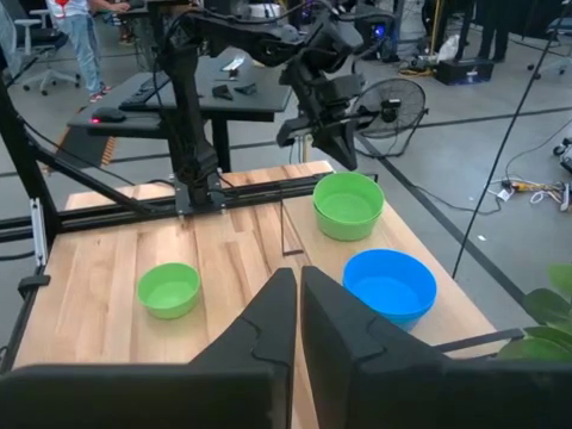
So is the surface at (529, 176) further from the camera than 450cm, would you say? Answer yes or no.
No.
Can you tell me which is farther away, the surface at (199, 181) or the surface at (324, 193)?
The surface at (199, 181).
Give the 3D distance separating the surface at (404, 162) and the surface at (57, 347).
264cm.
The surface at (404, 162): less than 430cm from camera? Answer yes or no.
Yes.
What's the camera's distance to the surface at (57, 347)?
65cm.
Give me the depth of the surface at (403, 75).
446cm.
